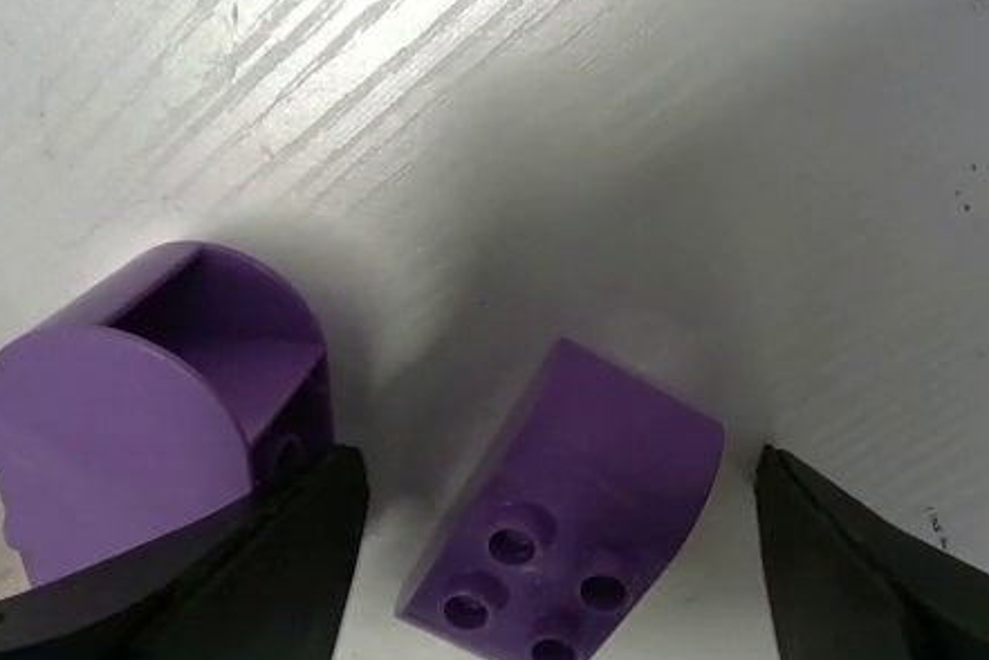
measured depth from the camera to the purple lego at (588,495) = 13.4 cm
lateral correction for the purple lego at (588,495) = right 0.5 cm
